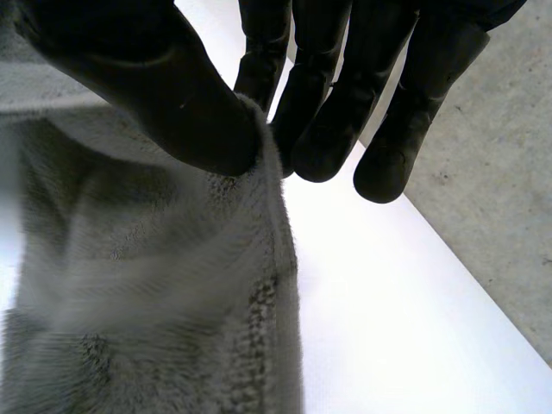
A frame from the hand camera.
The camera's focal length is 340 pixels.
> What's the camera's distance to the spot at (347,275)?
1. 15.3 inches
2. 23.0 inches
1
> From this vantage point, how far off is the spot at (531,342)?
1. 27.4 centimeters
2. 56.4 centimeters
2
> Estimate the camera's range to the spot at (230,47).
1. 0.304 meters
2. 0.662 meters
2
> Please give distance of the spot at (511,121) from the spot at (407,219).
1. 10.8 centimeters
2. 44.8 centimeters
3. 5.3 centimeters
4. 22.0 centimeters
4
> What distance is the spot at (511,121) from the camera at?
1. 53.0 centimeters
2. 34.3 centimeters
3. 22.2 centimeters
1
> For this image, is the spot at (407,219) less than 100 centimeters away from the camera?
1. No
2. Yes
2
